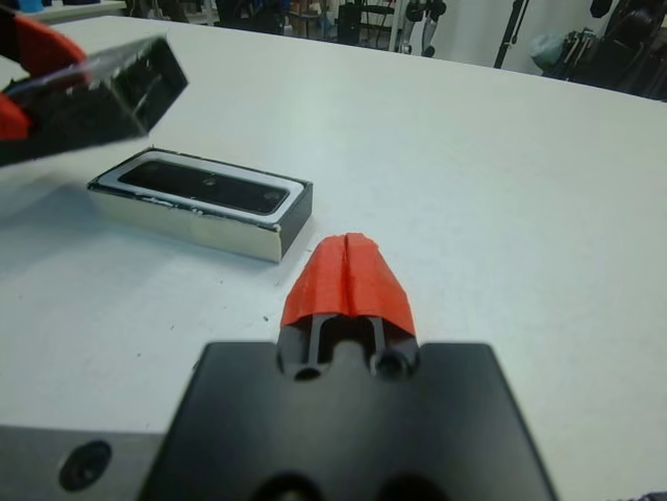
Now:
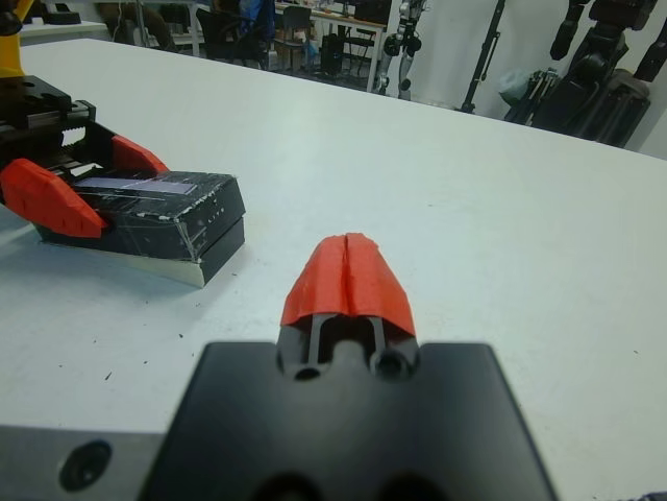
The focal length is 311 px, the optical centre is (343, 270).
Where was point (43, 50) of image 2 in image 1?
[67, 31]
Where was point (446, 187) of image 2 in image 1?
[528, 155]
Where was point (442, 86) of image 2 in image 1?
[468, 52]
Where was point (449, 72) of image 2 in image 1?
[476, 37]
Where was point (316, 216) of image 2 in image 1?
[396, 193]
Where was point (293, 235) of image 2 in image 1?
[377, 215]
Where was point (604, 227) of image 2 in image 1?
out of view
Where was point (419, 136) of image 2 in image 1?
[479, 100]
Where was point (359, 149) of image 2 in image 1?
[419, 117]
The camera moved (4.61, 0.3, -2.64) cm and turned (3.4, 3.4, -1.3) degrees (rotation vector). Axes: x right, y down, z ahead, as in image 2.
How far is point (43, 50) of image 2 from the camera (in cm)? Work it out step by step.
Same point in image 1: (67, 31)
Lens distortion: too large to triangulate
Depth ≈ 56.4 cm
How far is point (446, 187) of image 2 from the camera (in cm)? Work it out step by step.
Same point in image 1: (528, 155)
Lens distortion: small
With the camera's turn undone = (528, 155) rotated by (-3.4, -3.4, 1.3) degrees = (503, 183)
Disparity in x = 503 - 446 = 57 px
Pixels from centre = 503 - 343 = 160 px
Depth = (focal length · move right - pixels from centre · move ahead) / disparity = (311 · 4.61 - 160 · (-2.64)) / 57 = (1433.71 - (-422.4)) / 57 = 1856.11 / 57 = 32.6 cm
